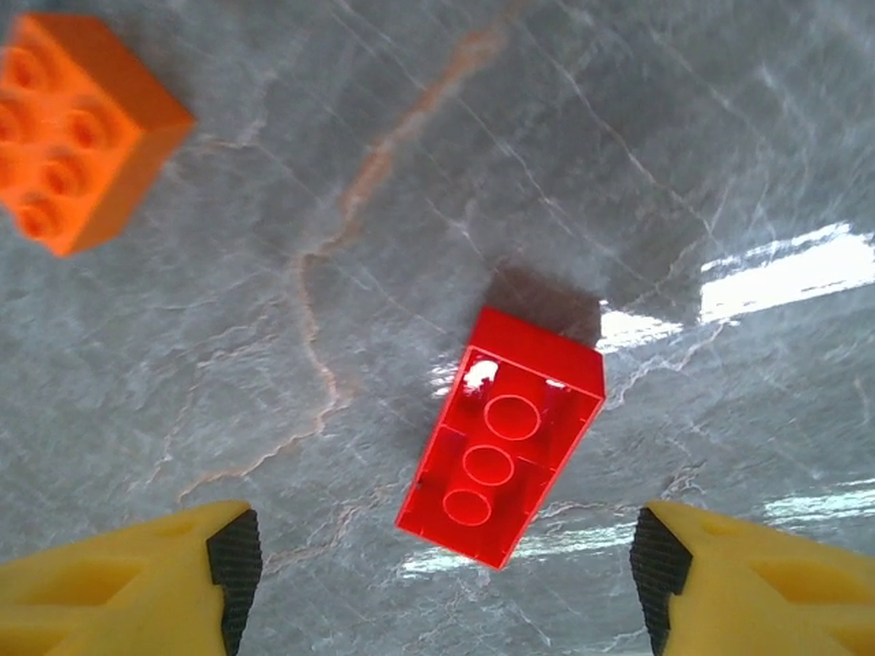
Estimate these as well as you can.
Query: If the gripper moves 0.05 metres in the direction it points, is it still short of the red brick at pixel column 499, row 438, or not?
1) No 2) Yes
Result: 1
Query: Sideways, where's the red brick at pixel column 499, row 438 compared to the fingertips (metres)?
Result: 0.013 metres to the right
